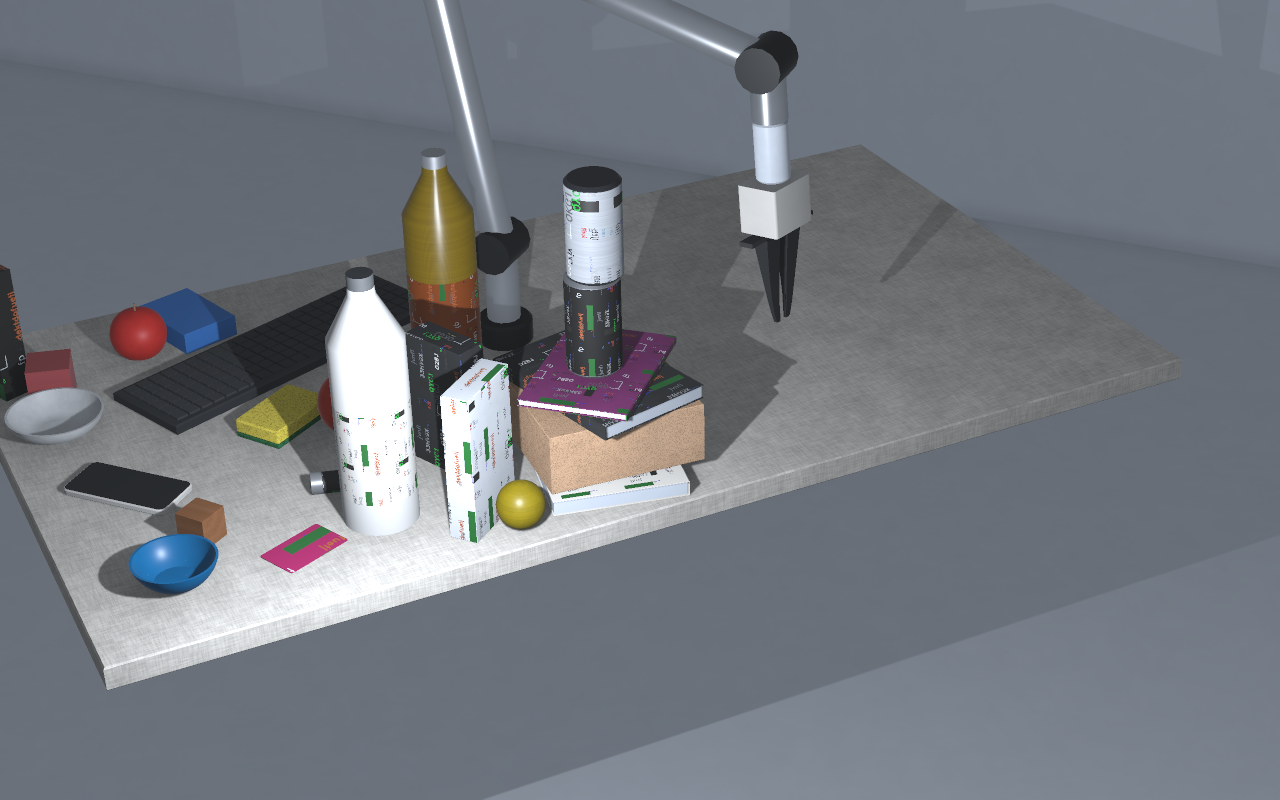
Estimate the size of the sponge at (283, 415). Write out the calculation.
Actual size: about 10.6 cm
Edge pixels: (249, 439), (317, 393)
Size in pixels = sqrt((317 - 249)^2 + (439 - 393)^2) = 82 px
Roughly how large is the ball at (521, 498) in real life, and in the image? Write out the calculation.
Actual size: about 5.6 cm
Edge pixels: (521, 479), (521, 529)
Size in pixels = 529 - 479 = 50 px
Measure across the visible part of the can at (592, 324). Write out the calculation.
Actual size: about 6.4 cm
Edge pixels: (565, 325), (621, 324)
Size in pixels = sqrt((621 - 565)^2 + (325 - 324)^2) = 56 px
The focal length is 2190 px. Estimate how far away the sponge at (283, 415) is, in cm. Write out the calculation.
Depth = focal length * actual size / size in pixels = 2190 * 10.6 / 82 = 283.1 cm
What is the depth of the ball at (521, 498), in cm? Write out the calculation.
Depth = focal length * actual size / size in pixels = 2190 * 5.6 / 50 = 245.3 cm
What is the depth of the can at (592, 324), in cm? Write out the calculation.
Depth = focal length * actual size / size in pixels = 2190 * 6.4 / 56 = 250.3 cm
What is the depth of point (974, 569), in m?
4.060
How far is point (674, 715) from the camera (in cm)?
370.4
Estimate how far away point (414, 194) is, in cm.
266.0
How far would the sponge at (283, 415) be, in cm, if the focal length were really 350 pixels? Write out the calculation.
Depth = focal length * actual size / size in pixels = 350 * 10.6 / 82 = 45.2 cm
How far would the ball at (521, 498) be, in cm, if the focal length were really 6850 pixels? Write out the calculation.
Depth = focal length * actual size / size in pixels = 6850 * 5.6 / 50 = 767.2 cm
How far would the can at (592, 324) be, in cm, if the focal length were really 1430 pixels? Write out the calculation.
Depth = focal length * actual size / size in pixels = 1430 * 6.4 / 56 = 163.4 cm
